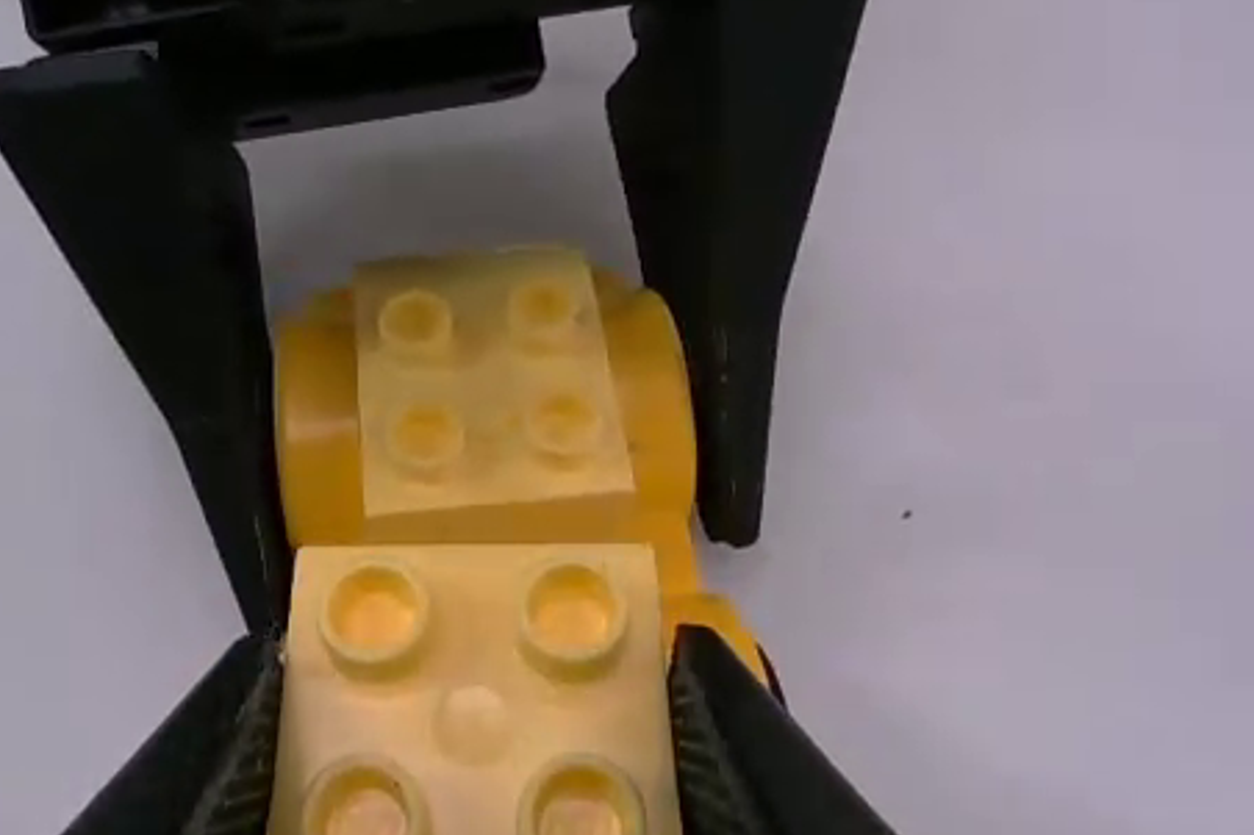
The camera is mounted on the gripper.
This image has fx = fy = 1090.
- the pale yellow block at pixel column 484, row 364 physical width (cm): 3.0
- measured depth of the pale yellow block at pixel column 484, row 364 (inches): 5.1
